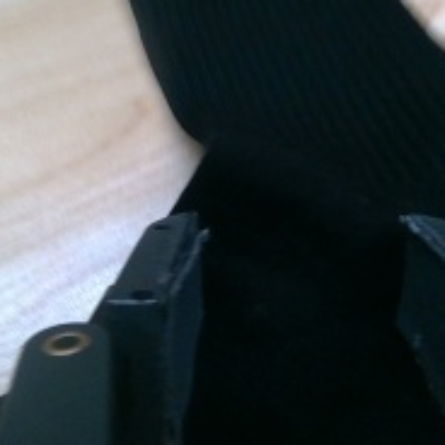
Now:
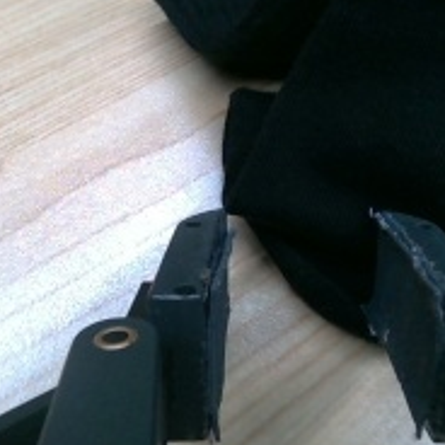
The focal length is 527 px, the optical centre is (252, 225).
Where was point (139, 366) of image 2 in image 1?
on the gripper
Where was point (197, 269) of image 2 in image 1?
on the gripper
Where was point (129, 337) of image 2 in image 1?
on the gripper
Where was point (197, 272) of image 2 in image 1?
on the gripper
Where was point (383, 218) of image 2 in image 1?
on the gripper
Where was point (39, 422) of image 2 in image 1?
on the gripper
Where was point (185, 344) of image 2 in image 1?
on the gripper
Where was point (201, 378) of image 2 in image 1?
on the gripper
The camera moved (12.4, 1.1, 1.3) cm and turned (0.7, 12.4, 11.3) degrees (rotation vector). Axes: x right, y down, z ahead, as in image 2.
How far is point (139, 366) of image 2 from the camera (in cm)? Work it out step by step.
Match in image 1: it moves with the camera, so can't triangulate
Depth by eye: about 6.3 cm
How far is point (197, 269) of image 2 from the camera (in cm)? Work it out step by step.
Match in image 1: it moves with the camera, so can't triangulate
Depth by eye: about 7.8 cm
